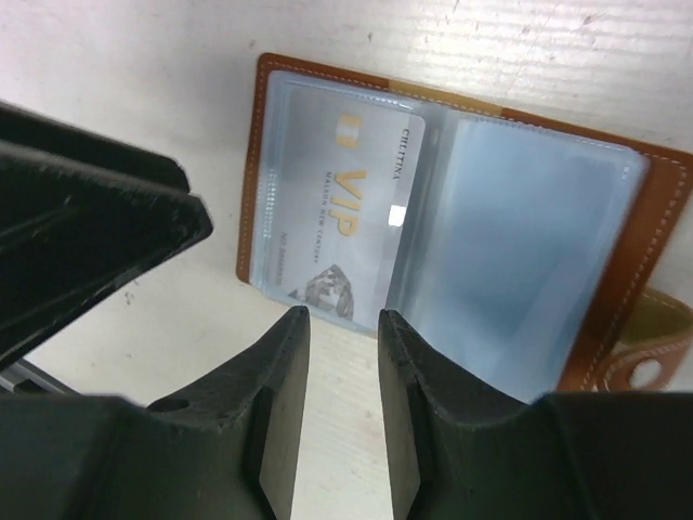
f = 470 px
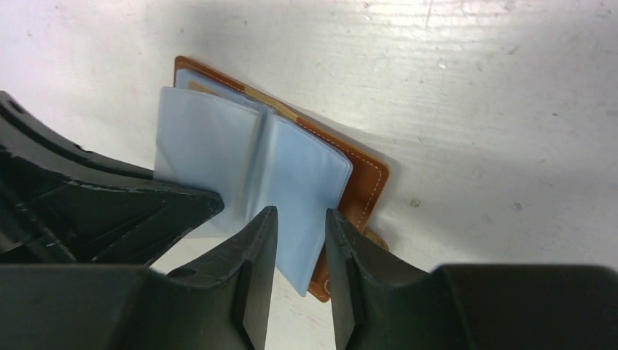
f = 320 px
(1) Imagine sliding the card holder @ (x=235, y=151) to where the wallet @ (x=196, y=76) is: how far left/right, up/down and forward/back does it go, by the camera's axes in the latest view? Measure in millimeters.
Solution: 29 mm left; 50 mm up; 15 mm forward.
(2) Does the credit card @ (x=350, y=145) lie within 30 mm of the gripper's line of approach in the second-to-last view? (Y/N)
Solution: Y.
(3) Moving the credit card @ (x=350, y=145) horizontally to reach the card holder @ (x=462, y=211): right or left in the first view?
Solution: Right.
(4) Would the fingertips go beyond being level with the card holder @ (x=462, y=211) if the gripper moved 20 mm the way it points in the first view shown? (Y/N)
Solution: N.
